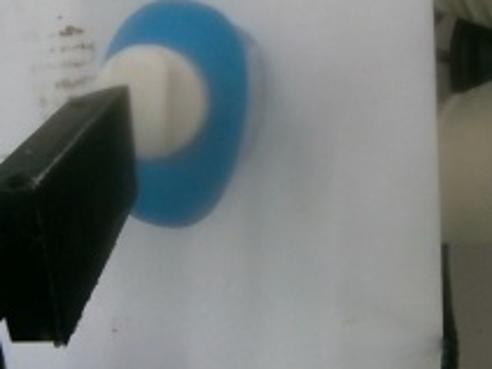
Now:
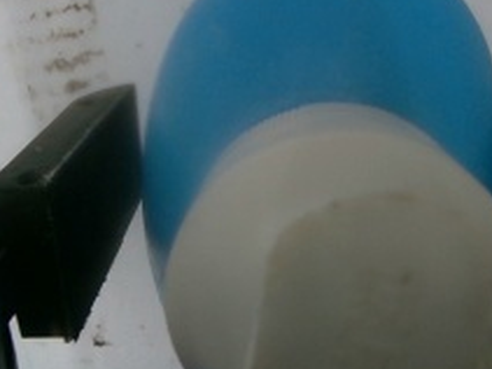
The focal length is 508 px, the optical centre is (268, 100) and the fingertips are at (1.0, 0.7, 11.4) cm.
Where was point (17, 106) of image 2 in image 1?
[30, 110]
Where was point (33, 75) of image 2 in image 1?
[46, 90]
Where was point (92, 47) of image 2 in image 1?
[88, 74]
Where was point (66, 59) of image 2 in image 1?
[70, 80]
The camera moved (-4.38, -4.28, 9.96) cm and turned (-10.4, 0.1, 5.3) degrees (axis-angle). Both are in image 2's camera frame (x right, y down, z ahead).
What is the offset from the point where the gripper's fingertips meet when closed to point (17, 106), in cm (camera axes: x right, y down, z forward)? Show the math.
Same point in image 1: (30, 110)
Lens distortion: small
Without the rotation = (30, 110) rotated by (10.4, -0.1, -5.3) degrees = (24, 40)
Disparity in y = 40 - 106 = -66 px
Pixels from centre = 40 - 100 = -60 px
Depth = (focal length * move down - pixels from centre * move ahead) / disparity = (508 * (-4.28) - (-60) * 9.96) / (-66) = (-2174.24 - (-597.6)) / (-66) = -1576.64 / (-66) = 23.9 cm
Right of the camera = (x - centre x) * depth / focal length = (17 - 268) * 23.9 / 508 = -11.8 cm
Down from the camera = (y - centre y) * depth / focal length = (106 - 100) * 23.9 / 508 = 0.3 cm
From the fingertips = (right, down, depth) - fingertips = (-11.8, 0.3, 23.9) - (1.0, 0.7, 11.4) = (-12.8, -0.4, 12.5) cm
Between the fingers? no
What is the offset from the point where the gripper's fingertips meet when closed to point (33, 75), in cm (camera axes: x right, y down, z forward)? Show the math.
Same point in image 1: (46, 90)
Lens distortion: small
Without the rotation = (46, 90) rotated by (10.4, -0.1, -5.3) degrees = (37, 18)
Disparity in y = 18 - 75 = -57 px
Pixels from centre = 18 - 100 = -82 px
Depth = (focal length * move down - pixels from centre * move ahead) / disparity = (508 * (-4.28) - (-82) * 9.96) / (-57) = (-2174.24 - (-816.72)) / (-57) = -1357.52 / (-57) = 23.8 cm
Right of the camera = (x - centre x) * depth / focal length = (33 - 268) * 23.8 / 508 = -11.0 cm
Down from the camera = (y - centre y) * depth / focal length = (75 - 100) * 23.8 / 508 = -1.2 cm
From the fingertips = (right, down, depth) - fingertips = (-11.0, -1.2, 23.8) - (1.0, 0.7, 11.4) = (-12.0, -1.9, 12.4) cm
Between the fingers? no
